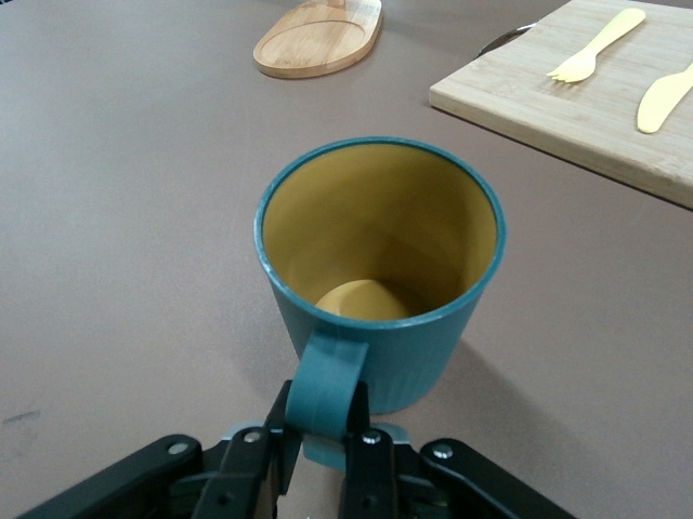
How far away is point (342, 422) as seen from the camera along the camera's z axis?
121mm

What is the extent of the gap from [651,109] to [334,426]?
312 mm

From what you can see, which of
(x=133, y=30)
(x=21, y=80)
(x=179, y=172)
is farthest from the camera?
(x=133, y=30)

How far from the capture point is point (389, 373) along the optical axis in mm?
152

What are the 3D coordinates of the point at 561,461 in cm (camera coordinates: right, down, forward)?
(8.8, 8.2, 17.3)

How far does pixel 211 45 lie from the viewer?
0.542 metres

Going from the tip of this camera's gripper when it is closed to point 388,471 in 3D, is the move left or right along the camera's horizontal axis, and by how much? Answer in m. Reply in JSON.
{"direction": "right", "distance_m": 0.019}

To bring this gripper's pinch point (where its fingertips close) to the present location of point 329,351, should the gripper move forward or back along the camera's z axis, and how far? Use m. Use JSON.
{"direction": "back", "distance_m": 0.034}

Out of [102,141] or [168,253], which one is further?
[102,141]

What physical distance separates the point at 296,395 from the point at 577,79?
331 mm

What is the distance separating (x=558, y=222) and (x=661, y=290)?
6.6cm

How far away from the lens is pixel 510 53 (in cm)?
37.5

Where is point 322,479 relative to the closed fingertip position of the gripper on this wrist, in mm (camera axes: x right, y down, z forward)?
(-2, 32, 18)

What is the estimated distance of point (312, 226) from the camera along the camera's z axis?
0.636ft

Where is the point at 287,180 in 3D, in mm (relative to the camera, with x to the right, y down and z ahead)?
(-25, -34, 169)

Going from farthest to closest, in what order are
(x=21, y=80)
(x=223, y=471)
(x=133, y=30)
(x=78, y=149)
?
(x=133, y=30) > (x=21, y=80) > (x=78, y=149) > (x=223, y=471)

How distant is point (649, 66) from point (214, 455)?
403 mm

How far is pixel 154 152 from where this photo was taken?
15.12 inches

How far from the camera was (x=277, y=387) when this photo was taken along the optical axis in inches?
8.40

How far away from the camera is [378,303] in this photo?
22.7 cm

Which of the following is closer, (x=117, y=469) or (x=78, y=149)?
(x=117, y=469)

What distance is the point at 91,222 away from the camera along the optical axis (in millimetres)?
328

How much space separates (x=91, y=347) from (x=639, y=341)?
297mm

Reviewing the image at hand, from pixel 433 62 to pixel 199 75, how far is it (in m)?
0.267

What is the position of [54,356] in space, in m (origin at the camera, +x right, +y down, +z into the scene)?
(-0.175, 0.055, 0.247)

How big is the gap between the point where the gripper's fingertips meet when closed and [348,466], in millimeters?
62

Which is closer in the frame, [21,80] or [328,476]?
[328,476]
